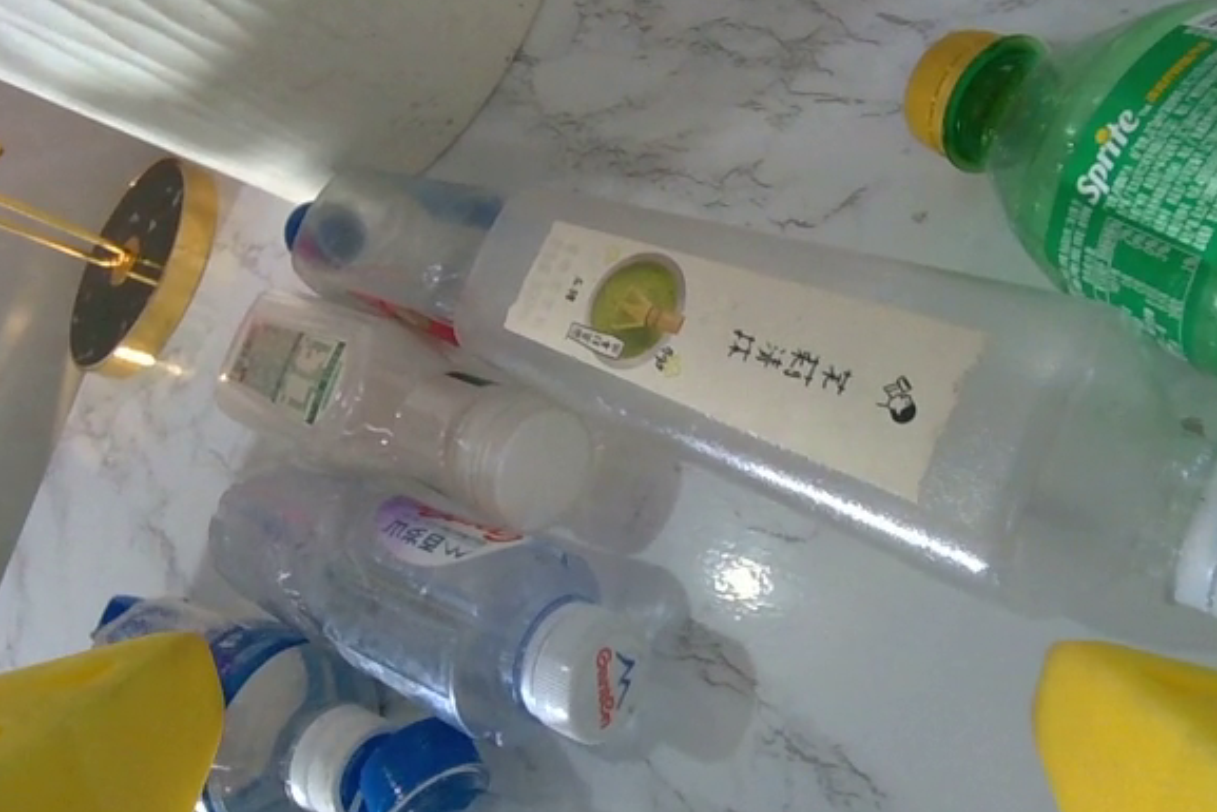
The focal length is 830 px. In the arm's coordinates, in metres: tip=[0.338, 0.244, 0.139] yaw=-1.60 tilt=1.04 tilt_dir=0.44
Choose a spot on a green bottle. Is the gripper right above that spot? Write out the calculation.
Green bottle: pixel (1135, 148)
Spot straight below the gripper: (968, 718)
Error right in the picture ≈ 0.060 m
Error up in the picture ≈ 0.087 m
Picture right, in the arm's axes = (cos(yaw), sin(yaw)) = (cos(-1.60), sin(-1.60)) = (-0.029, -1.000)
Picture up, in the arm's axes = (-sin(yaw), cos(yaw)) = (1.000, -0.029)
Move = error right × picture right + error up × picture up = 0.060 × (-0.029, -1.000) + 0.087 × (1.000, -0.029) = (0.085, -0.063) m
Target = tip + move = (0.338, 0.244) + (0.085, -0.063) = (0.423, 0.181) m
Distance to move = √(0.085² + (-0.063)²) = 0.106 m
Lined up (within 0.02 m)? 0.106 ≥ 0.02, so no
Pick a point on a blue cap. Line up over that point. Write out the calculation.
Blue cap: pixel (422, 775)
Spot straight below the gripper: (968, 718)
Error right in the picture ≈ -0.133 m
Error up in the picture ≈ -0.012 m
Picture right, in the arm's axes = (cos(yaw), sin(yaw)) = (cos(-1.60), sin(-1.60)) = (-0.029, -1.000)
Picture up, in the arm's axes = (-sin(yaw), cos(yaw)) = (1.000, -0.029)
Move = error right × picture right + error up × picture up = -0.133 × (-0.029, -1.000) + (-0.012) × (1.000, -0.029) = (-0.008, 0.133) m
Target = tip + move = (0.338, 0.244) + (-0.008, 0.133) = (0.330, 0.377) m
Distance to move = √((-0.008)² + 0.133²) = 0.133 m
Lined up already (within 0.02 m)? 0.133 ≥ 0.02, so no
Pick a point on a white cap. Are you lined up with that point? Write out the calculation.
White cap: pixel (583, 682)
Spot straight below the gripper: (968, 718)
Error right in the picture ≈ -0.078 m
Error up in the picture ≈ 0.009 m
Picture right, in the arm's axes = (cos(yaw), sin(yaw)) = (cos(-1.60), sin(-1.60)) = (-0.029, -1.000)
Picture up, in the arm's axes = (-sin(yaw), cos(yaw)) = (1.000, -0.029)
Move = error right × picture right + error up × picture up = -0.078 × (-0.029, -1.000) + 0.009 × (1.000, -0.029) = (0.011, 0.078) m
Target = tip + move = (0.338, 0.244) + (0.011, 0.078) = (0.349, 0.322) m
Distance to move = √(0.011² + 0.078²) = 0.079 m
Lined up (within 0.02 m)? 0.079 ≥ 0.02, so no
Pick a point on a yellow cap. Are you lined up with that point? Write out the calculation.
Yellow cap: pixel (943, 64)
Spot straight below the gripper: (968, 718)
Error right in the picture ≈ 0.030 m, after correcting for the viewing angle (in raw pixels, the point is left of the landing spot)
Error up in the picture ≈ 0.141 m
Picture right, in the arm's axes = (cos(yaw), sin(yaw)) = (cos(-1.60), sin(-1.60)) = (-0.029, -1.000)
Picture up, in the arm's axes = (-sin(yaw), cos(yaw)) = (1.000, -0.029)
Move = error right × picture right + error up × picture up = 0.030 × (-0.029, -1.000) + 0.141 × (1.000, -0.029) = (0.140, -0.034) m
Target = tip + move = (0.338, 0.244) + (0.140, -0.034) = (0.478, 0.210) m
Distance to move = √(0.140² + (-0.034)²) = 0.144 m
Lined up (within 0.02 m)? 0.144 ≥ 0.02, so no
